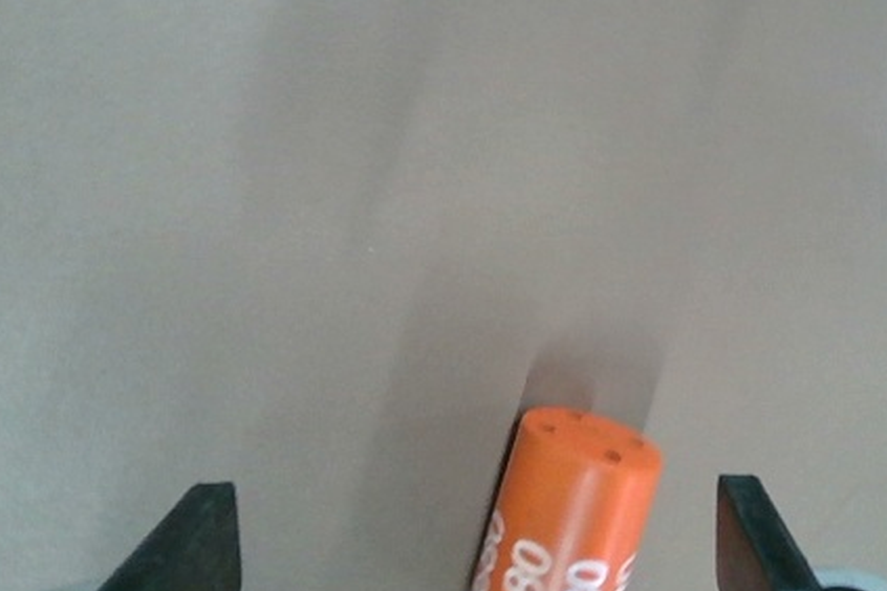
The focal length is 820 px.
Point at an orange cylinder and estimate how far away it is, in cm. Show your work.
Location: (579, 476)
Opposite edges: (487, 536), (628, 577)
Size in pixels = √((628 − 487)² + (577 − 536)²) = 147 px
Physical size ≈ 4.3 cm
Depth = focal length × physical size ÷ size in pixels = 820 × 4.3 ÷ 147 = 24.0 cm
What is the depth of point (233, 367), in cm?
23.4
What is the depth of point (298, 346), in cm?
23.9
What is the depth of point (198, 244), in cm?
22.6
